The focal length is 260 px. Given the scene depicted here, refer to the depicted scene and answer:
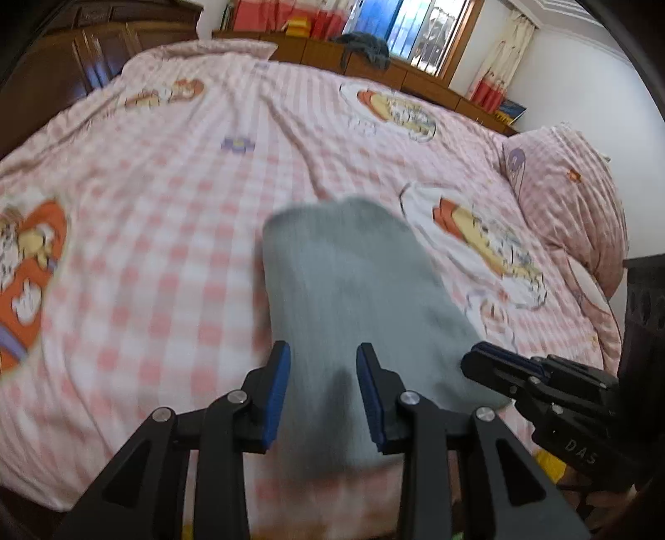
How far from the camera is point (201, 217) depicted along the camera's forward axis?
0.732 ft

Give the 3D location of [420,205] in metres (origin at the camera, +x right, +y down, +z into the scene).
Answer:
(0.156, -0.124, 0.371)

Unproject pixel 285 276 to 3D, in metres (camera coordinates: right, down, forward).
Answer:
(-0.024, -0.005, 0.165)

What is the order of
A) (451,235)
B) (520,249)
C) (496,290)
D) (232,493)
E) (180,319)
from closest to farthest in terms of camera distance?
(232,493), (180,319), (496,290), (451,235), (520,249)

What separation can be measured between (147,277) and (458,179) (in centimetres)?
64.8

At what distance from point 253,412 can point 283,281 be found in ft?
0.328

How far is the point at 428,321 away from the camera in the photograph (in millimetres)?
181

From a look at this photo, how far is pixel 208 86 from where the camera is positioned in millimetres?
464

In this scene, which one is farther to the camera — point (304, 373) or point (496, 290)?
point (496, 290)

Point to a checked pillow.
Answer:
(573, 195)

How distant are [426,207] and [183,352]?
38.4 cm

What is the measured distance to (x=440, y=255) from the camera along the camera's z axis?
0.940ft

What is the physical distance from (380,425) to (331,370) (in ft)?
0.211

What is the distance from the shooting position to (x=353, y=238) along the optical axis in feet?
0.676

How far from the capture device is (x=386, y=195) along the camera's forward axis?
0.363 metres

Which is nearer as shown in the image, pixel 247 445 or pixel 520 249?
pixel 247 445

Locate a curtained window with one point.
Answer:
(420, 29)

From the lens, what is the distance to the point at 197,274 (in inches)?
7.22

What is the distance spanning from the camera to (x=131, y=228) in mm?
186
